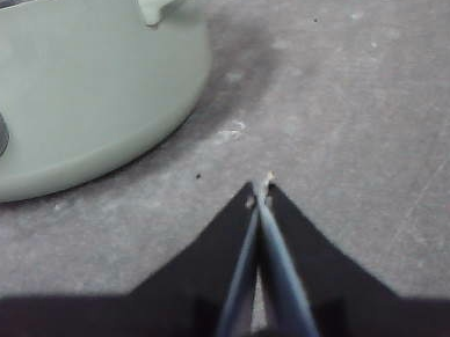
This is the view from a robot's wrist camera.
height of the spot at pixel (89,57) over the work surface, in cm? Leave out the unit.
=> 9.4
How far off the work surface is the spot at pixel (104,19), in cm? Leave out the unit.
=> 11.0
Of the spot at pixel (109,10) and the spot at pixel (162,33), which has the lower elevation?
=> spot at pixel (162,33)
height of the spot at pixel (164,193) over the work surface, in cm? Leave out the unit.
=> 0.0
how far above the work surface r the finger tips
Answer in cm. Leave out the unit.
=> 12.5
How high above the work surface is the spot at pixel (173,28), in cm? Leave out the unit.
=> 8.5
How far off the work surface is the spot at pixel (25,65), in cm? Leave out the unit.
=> 10.1
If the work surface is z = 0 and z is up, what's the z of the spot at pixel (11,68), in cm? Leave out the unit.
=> 10.1
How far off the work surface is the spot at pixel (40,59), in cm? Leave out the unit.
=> 10.1
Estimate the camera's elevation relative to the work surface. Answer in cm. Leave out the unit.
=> 21.7
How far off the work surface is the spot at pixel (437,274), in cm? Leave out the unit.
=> 0.0
